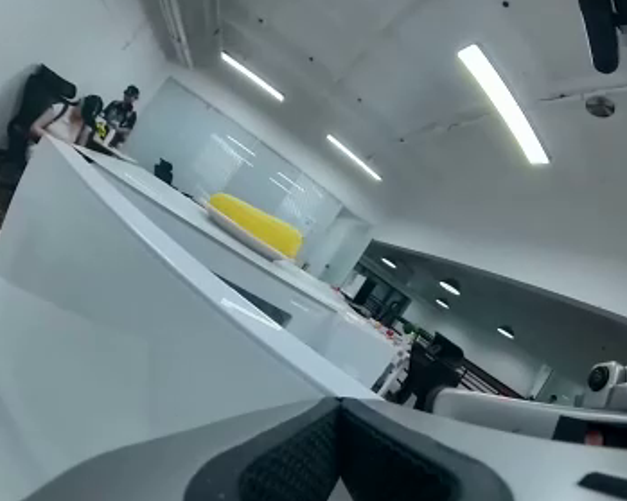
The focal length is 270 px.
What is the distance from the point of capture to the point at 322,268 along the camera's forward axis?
570.4 centimetres

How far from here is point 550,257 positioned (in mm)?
2490

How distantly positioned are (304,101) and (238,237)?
225.00 inches

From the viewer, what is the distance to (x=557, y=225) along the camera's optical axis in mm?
2541

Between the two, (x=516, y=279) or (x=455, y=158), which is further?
(x=455, y=158)

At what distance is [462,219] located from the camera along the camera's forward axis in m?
3.887

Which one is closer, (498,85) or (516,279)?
(498,85)

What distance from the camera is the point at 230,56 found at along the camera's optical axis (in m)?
3.787

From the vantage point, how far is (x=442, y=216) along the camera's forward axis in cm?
429.3

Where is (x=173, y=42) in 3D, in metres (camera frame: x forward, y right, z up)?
(3.857, -2.479, 3.631)

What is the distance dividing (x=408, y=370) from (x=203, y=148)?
5019 millimetres

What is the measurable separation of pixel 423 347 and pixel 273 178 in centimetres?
436.6

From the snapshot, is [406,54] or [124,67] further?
[124,67]

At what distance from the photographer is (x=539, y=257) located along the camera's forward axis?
8.542 feet

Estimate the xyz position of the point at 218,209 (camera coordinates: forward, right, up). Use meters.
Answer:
(0.385, -0.138, 0.060)

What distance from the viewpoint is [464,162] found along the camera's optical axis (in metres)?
4.007

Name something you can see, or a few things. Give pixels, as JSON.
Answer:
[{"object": "door", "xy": [124, 298]}]

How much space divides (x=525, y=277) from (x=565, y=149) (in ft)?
5.213
